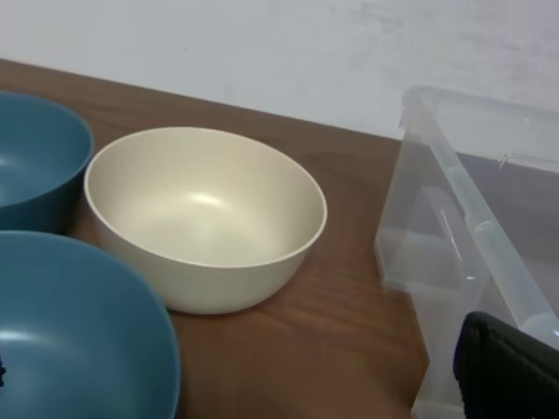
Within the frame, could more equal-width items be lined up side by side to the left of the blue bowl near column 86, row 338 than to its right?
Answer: no
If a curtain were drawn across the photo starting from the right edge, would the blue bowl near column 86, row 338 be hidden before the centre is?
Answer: no
